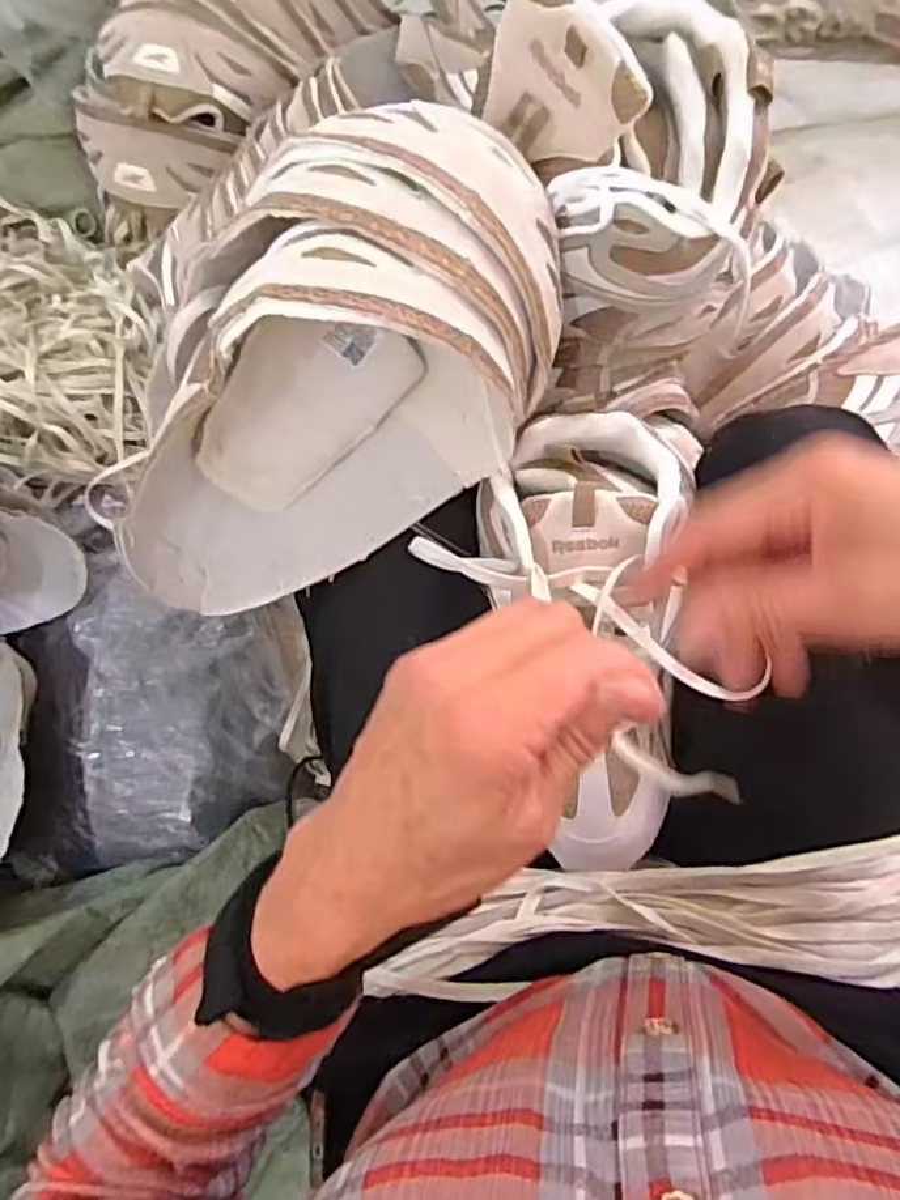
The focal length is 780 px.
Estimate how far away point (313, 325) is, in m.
0.320
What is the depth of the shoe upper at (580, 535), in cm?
41.5
